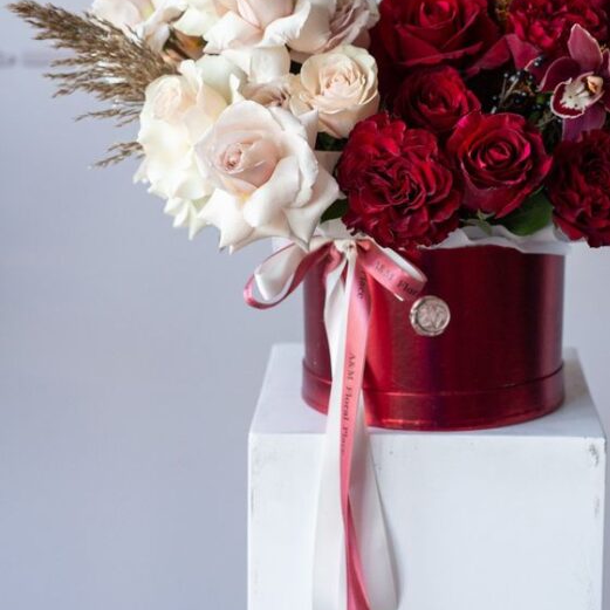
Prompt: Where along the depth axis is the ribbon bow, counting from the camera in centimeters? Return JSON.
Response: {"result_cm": 132}

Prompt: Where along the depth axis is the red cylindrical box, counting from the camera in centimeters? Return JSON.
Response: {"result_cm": 134}

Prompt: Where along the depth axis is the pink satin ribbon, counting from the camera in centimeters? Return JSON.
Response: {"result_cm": 134}

